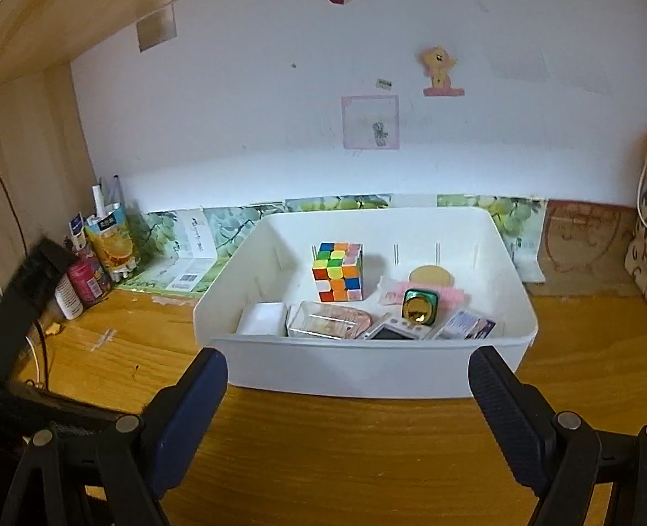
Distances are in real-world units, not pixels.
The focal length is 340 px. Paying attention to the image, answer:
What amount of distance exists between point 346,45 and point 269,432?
433mm

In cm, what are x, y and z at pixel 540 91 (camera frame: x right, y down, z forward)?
(26.0, -20.9, 31.4)

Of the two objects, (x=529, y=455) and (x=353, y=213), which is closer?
(x=529, y=455)

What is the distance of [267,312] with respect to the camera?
0.387m

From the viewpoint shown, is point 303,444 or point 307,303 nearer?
point 303,444

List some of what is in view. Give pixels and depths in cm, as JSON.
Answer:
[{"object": "bottle", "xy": [420, 307], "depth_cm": 34.6}, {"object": "cube", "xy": [338, 272], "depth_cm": 40.7}]

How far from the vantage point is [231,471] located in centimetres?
25.4

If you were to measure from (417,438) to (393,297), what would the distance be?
7.75 inches

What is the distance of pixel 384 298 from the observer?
426mm

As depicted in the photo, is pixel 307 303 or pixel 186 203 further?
pixel 186 203

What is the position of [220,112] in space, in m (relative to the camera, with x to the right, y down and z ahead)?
(-0.151, -0.215, 0.442)

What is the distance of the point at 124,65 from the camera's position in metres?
0.429

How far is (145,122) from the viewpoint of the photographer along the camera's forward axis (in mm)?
479

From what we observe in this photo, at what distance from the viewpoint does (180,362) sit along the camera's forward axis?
38.2cm

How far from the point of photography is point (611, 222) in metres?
0.363

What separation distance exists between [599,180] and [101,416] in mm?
561

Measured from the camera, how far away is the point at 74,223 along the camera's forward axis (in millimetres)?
438

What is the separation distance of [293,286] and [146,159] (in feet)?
1.127
